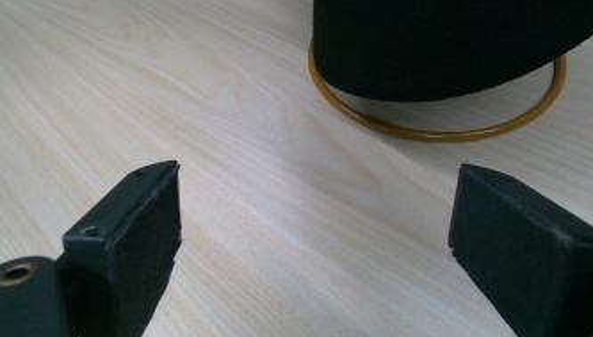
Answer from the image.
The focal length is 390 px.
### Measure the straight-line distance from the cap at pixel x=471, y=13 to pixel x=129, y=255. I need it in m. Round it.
0.13 metres

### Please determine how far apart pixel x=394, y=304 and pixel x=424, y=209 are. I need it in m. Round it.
0.05 metres

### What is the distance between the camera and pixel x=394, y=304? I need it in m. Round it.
0.17 metres

